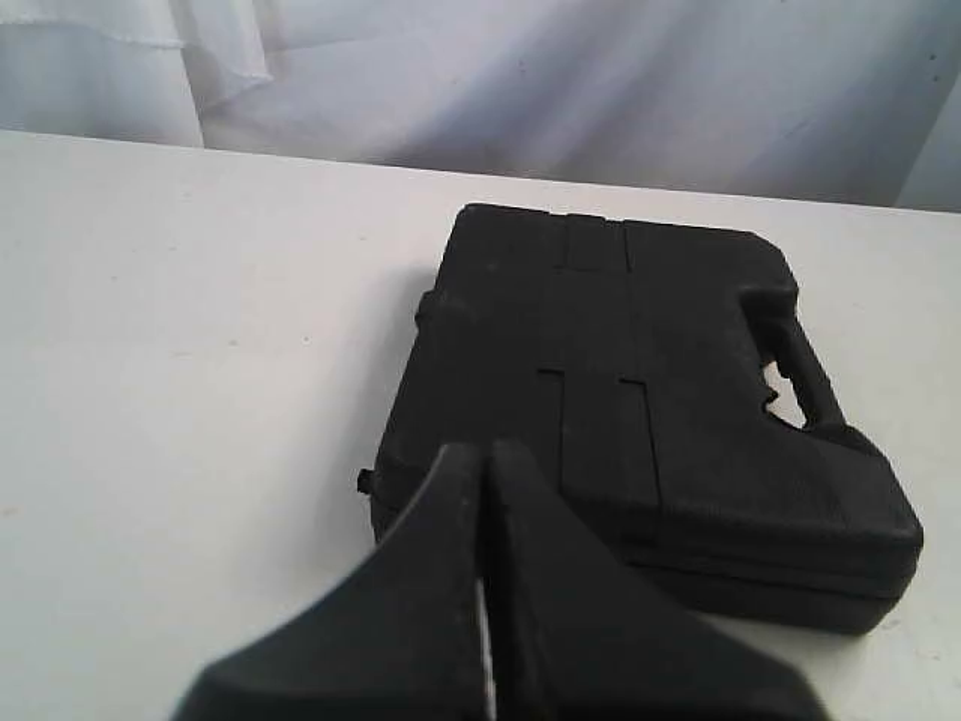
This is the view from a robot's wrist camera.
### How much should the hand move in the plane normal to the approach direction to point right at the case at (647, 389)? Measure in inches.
It's 3.0 inches right and 2.9 inches down.

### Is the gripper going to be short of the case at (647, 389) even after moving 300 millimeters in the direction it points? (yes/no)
No.

